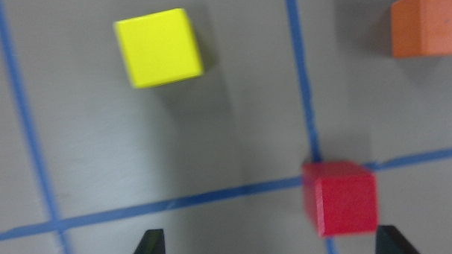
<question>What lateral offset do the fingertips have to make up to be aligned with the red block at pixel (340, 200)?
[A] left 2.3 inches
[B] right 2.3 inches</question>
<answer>[B]</answer>
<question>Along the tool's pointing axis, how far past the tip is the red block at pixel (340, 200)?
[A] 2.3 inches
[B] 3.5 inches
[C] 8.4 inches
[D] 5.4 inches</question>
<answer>[B]</answer>
